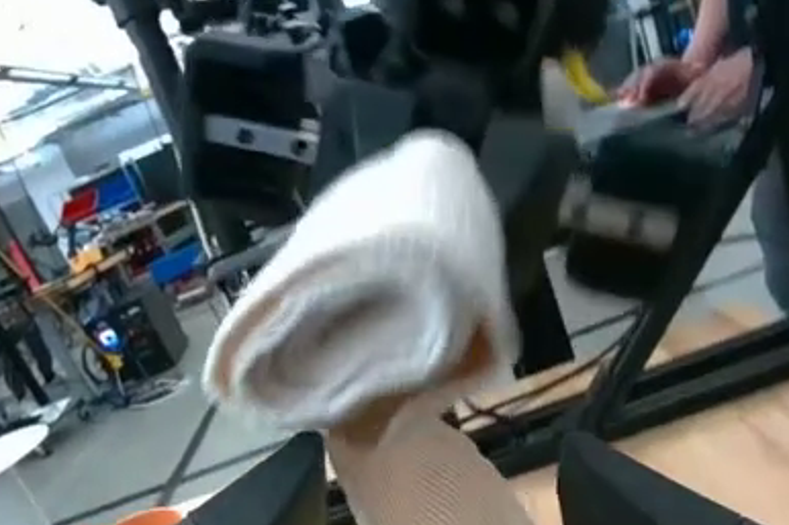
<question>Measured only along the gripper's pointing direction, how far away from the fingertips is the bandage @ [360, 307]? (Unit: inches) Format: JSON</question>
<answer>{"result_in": 0.4}</answer>
